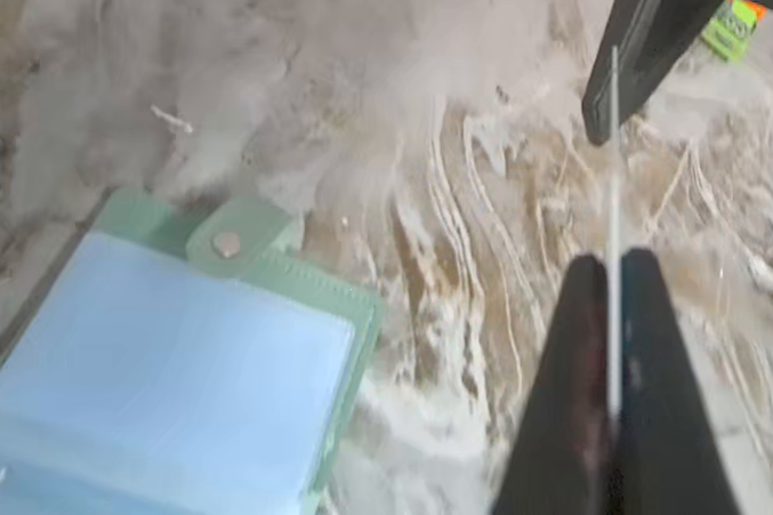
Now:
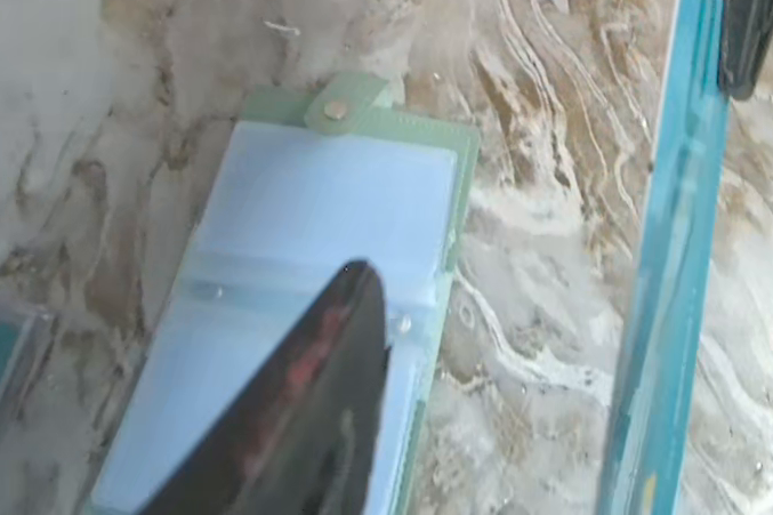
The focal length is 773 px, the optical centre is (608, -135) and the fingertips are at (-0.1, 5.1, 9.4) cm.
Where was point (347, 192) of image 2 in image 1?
[214, 357]
